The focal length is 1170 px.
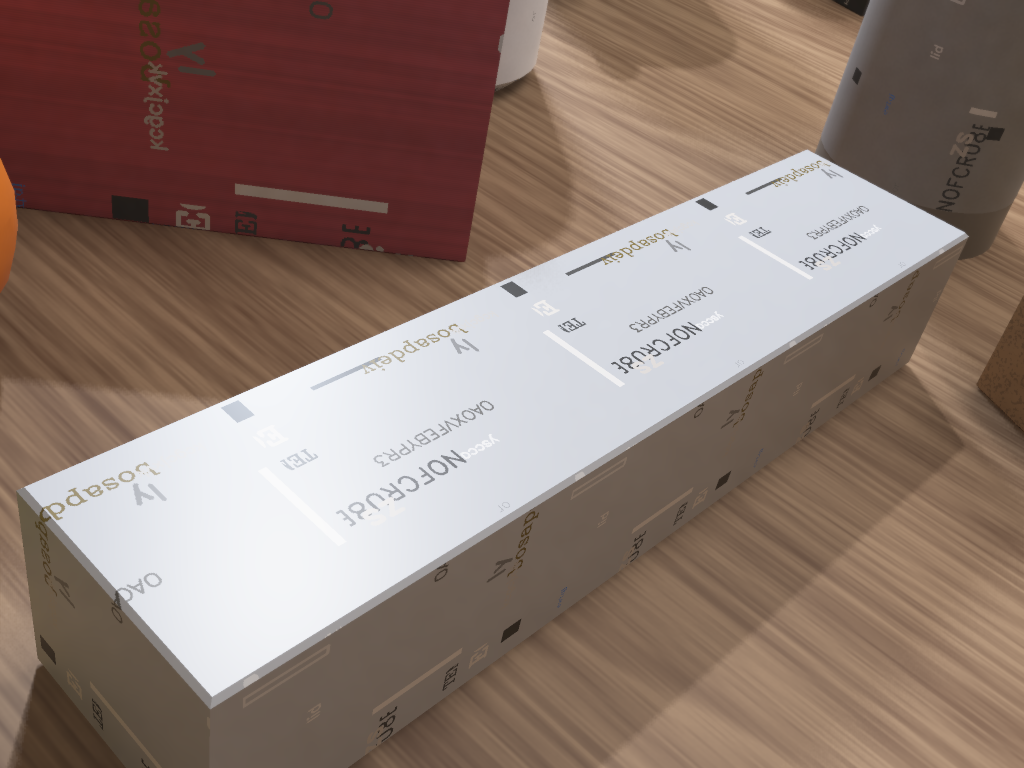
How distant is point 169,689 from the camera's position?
0.14 m

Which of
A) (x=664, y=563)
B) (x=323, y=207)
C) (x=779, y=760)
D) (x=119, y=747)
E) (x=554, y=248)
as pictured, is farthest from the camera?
(x=554, y=248)

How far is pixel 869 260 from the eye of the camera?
23.8 cm

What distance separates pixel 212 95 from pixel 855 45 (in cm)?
17.3

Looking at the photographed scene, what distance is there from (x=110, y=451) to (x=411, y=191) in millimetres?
123

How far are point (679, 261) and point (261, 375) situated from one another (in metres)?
0.09

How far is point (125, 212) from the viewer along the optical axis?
0.27 m

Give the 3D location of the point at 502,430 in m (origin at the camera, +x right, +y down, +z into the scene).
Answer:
(-0.001, 0.007, 0.178)

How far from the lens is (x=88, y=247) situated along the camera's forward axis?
0.26 metres

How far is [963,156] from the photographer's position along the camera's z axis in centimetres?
30.1

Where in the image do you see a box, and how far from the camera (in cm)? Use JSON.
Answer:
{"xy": [462, 473], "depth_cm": 16.9}

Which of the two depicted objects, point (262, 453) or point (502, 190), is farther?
point (502, 190)

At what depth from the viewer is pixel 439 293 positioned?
0.878ft

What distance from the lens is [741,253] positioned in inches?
9.11

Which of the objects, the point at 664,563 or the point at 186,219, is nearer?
the point at 664,563

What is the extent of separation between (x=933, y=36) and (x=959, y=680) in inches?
6.43

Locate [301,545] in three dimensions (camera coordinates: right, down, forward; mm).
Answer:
(-27, 21, 153)

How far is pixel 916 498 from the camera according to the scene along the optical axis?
0.24 metres
